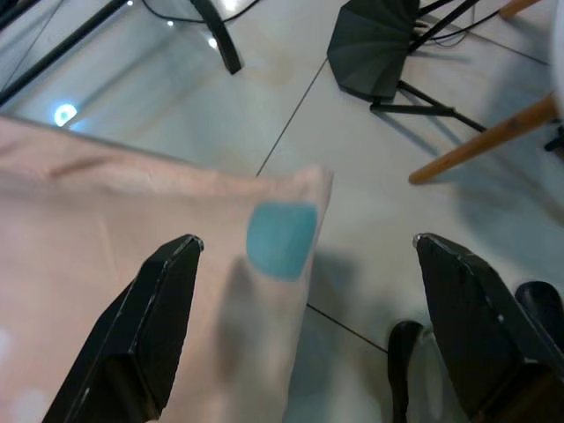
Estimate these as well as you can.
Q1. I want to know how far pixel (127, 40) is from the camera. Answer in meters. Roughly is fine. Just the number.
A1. 0.84

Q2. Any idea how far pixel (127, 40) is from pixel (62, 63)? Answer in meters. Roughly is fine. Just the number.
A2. 0.17

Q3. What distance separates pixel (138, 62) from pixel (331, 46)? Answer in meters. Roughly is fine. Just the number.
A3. 0.44

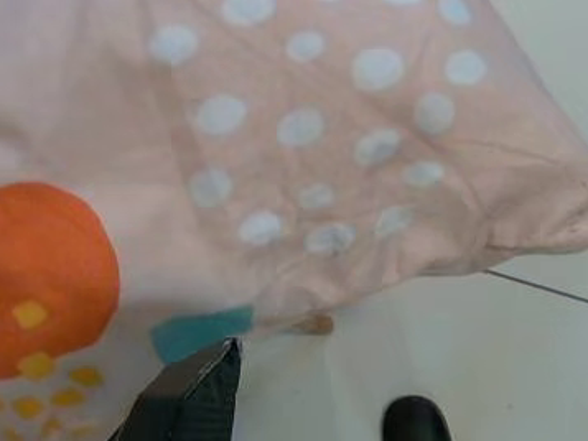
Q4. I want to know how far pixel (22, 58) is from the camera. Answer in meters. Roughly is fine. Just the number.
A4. 0.23

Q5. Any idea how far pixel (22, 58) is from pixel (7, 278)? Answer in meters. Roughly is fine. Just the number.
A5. 0.07

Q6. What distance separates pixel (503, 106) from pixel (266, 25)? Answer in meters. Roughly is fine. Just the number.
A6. 0.09

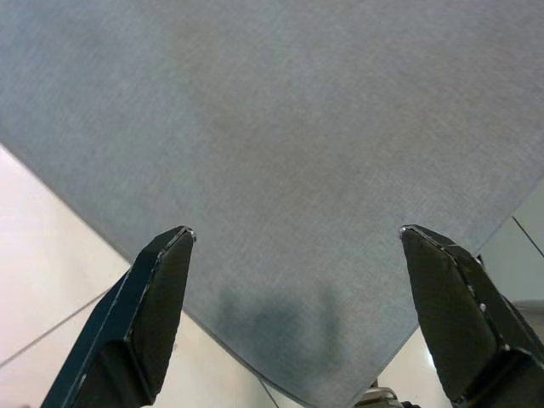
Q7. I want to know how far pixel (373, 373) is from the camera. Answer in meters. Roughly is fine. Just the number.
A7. 0.23

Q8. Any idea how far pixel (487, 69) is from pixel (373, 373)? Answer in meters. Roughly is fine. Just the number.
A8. 0.23

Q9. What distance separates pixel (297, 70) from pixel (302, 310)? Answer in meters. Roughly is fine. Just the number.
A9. 0.17

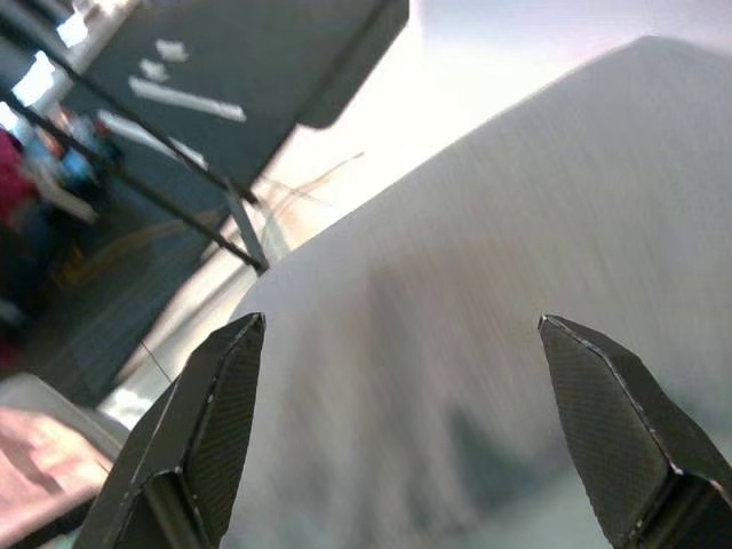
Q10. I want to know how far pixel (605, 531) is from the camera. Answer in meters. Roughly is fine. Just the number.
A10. 0.08

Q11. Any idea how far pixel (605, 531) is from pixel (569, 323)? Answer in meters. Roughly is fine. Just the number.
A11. 0.04

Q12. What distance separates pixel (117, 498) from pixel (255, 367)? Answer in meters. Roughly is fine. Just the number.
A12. 0.04

